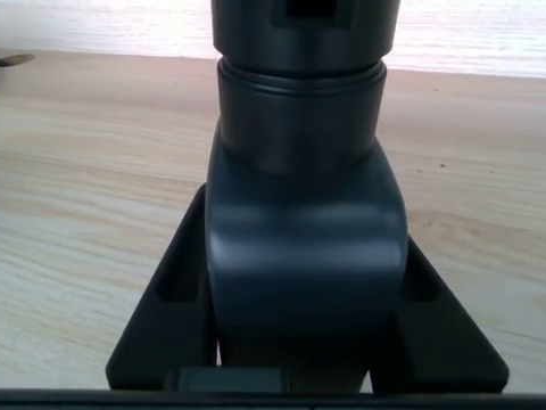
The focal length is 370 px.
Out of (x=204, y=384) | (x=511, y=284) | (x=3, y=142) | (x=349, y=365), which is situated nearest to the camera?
(x=204, y=384)

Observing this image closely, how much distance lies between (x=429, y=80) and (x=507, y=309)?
249 mm

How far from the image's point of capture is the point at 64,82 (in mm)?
378

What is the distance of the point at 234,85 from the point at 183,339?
0.05 m

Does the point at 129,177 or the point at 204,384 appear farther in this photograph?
the point at 129,177

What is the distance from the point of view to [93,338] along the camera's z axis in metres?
0.15

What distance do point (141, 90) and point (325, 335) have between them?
33.0 centimetres

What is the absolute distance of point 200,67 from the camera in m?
0.38

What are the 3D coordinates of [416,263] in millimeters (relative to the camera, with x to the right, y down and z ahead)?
(35, 14, 93)

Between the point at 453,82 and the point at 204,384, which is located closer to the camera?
the point at 204,384

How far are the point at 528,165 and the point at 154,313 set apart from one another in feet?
0.81

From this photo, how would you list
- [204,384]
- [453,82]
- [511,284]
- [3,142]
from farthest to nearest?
[453,82] → [3,142] → [511,284] → [204,384]

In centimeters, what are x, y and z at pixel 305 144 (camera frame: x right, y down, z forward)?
(0.6, -1.1, 7.0)

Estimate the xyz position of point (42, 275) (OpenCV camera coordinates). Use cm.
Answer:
(-11.3, 3.4, 17.9)

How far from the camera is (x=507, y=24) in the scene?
322 mm

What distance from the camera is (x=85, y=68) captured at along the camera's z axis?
0.40 m

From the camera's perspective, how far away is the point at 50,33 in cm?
44.6

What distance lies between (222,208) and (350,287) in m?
0.03

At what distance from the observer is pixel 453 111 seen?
0.969 ft

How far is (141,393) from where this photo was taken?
0.172ft

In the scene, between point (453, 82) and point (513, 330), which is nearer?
point (513, 330)

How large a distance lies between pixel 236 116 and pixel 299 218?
0.077 ft

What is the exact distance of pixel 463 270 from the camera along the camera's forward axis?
0.18m
